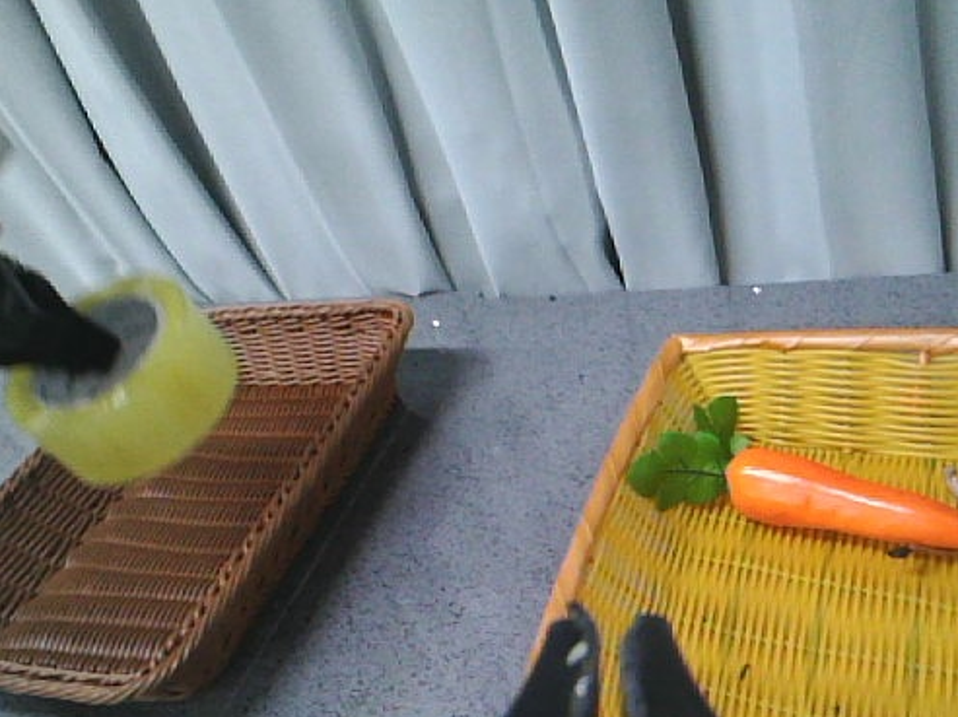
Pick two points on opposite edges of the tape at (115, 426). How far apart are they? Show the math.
True size: about 10.7 cm
Opposite edges: (55, 455), (199, 311)
Size in the image = sqrt((199 - 55)^2 + (455 - 311)^2) = 204 px
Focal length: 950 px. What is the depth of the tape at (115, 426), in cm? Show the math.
Depth = focal length * true size / size in the image = 950 * 10.7 / 204 = 49.8 cm
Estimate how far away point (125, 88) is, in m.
0.749
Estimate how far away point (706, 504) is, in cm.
54.5
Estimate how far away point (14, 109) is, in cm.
78.3
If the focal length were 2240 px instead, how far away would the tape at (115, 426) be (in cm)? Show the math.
Depth = focal length * true size / size in the image = 2240 * 10.7 / 204 = 117.5 cm
